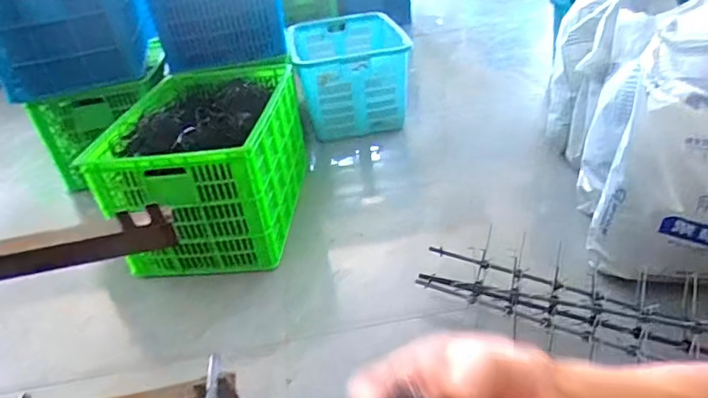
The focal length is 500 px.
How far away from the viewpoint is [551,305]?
1.06 metres

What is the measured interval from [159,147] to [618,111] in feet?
4.34

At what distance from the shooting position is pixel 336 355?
1149 mm

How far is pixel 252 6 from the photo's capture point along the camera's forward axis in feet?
6.29

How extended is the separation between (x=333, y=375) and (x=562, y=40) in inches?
58.38

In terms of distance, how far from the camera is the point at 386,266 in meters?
1.41

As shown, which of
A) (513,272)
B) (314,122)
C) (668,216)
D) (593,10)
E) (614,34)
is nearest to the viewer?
(668,216)

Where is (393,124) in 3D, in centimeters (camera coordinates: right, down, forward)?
(21.1, -40.1, 269.9)

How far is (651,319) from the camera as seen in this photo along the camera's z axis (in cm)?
99.9

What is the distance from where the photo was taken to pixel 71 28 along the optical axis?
5.681ft

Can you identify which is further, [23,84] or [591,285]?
[23,84]

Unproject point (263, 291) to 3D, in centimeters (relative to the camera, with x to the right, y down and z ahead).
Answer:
(-25.4, 25.8, 140.5)

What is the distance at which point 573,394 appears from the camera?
292 millimetres

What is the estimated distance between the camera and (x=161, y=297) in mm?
1417

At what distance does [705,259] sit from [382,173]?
1.56m

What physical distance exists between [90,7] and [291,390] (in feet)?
4.78

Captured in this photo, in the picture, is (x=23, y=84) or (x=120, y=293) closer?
(x=120, y=293)

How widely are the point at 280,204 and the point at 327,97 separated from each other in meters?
0.91

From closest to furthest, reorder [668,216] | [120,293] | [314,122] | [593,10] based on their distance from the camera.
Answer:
[668,216]
[120,293]
[593,10]
[314,122]

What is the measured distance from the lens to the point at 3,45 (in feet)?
5.53

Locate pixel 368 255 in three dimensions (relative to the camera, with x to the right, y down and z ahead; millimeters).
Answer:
(41, 161, 1421)

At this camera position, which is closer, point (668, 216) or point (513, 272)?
point (668, 216)

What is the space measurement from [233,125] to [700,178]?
1.11m
